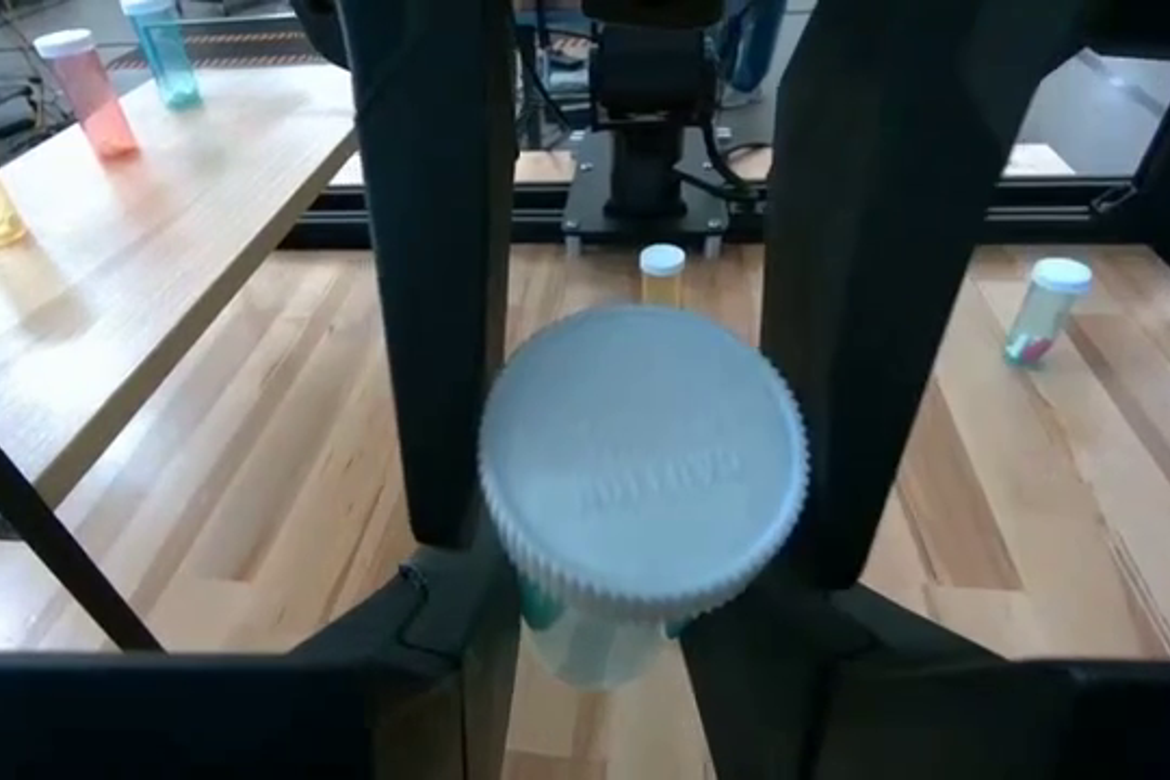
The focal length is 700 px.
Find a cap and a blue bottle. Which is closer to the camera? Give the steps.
Cap: pixel (640, 430), depth ≈ 6.2 cm
Blue bottle: pixel (174, 79), depth ≈ 43.7 cm
Compare the depths: 6.2 < 43.7
Closer: cap
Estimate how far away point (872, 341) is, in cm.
6.6
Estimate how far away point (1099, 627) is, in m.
0.284
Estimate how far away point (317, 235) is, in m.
0.581
